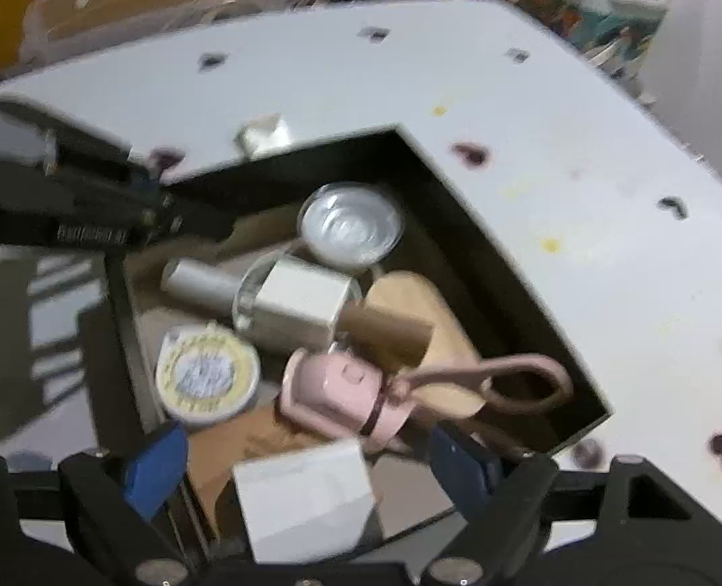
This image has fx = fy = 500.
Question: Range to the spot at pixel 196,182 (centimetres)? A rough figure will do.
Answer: around 24cm

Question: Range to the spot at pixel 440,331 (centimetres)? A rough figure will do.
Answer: around 25cm

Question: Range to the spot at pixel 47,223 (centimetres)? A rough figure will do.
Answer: around 16cm

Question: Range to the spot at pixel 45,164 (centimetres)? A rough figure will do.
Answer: around 18cm

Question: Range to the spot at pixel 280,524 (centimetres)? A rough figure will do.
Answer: around 17cm

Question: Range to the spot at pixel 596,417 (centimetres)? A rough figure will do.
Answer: around 19cm

